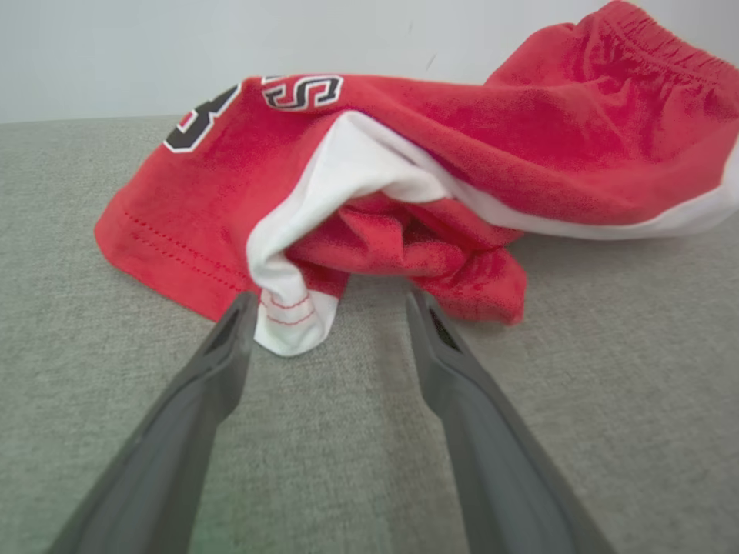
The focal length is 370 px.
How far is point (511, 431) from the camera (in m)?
0.064
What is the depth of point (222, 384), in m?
0.080
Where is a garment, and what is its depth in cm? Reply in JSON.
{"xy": [325, 178], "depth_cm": 9.8}
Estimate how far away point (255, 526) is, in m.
0.082
